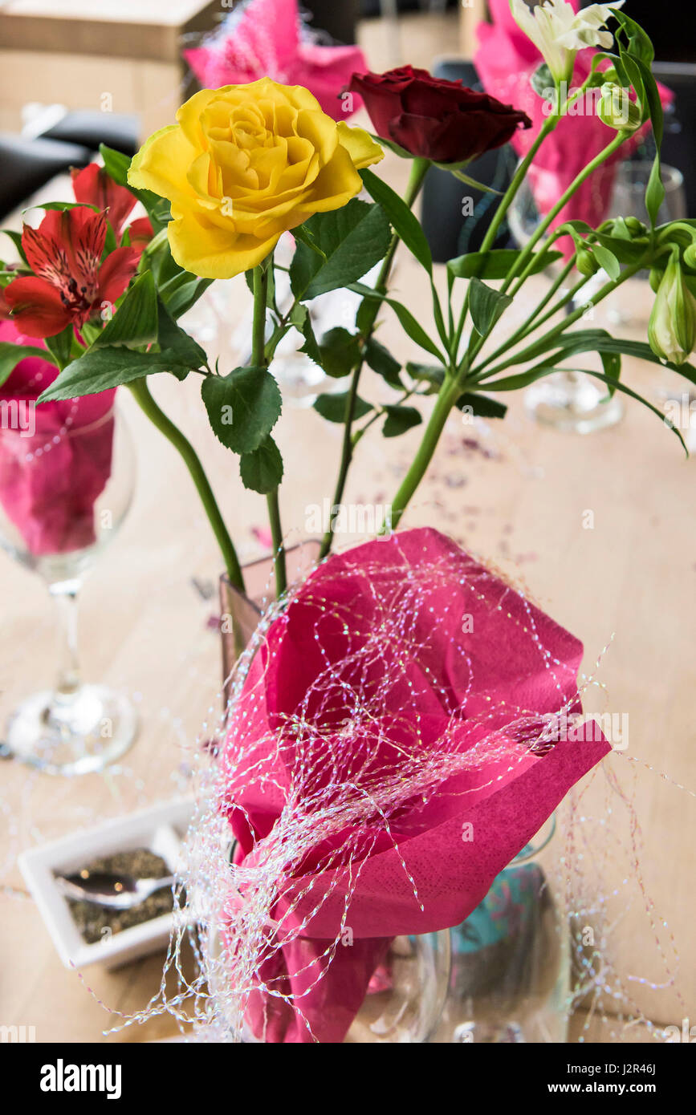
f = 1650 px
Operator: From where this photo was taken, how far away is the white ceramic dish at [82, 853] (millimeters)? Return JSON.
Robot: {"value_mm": 825}
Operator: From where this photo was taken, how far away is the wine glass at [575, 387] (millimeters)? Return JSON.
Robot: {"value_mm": 1220}
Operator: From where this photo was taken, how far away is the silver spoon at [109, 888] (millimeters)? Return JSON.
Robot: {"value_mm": 819}
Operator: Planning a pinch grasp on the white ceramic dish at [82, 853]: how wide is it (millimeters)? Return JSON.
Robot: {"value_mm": 99}
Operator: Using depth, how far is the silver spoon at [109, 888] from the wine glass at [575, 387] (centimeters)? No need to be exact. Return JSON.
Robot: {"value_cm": 57}
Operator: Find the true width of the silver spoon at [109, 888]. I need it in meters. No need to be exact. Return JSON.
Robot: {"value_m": 0.02}
